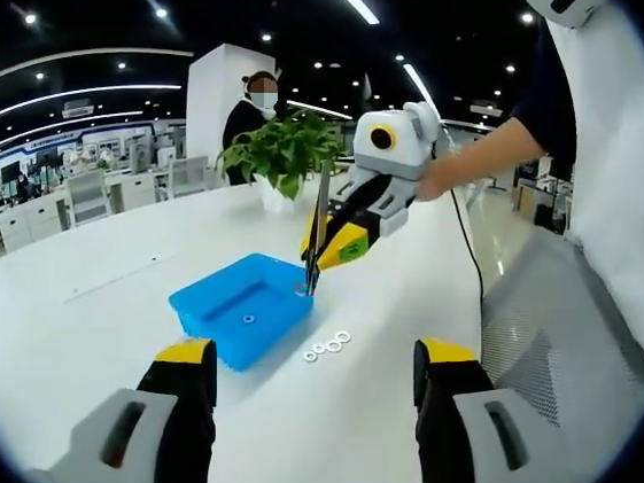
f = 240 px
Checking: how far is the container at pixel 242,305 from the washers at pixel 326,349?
0.14 m.

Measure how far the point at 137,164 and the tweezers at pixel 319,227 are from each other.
3.50 m.

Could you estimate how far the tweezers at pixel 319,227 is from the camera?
0.20 m.

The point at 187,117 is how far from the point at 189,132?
0.28 m.

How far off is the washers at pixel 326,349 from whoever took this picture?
0.26 m.

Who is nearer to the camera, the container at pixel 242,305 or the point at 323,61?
The container at pixel 242,305.

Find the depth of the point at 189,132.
3.06 m.

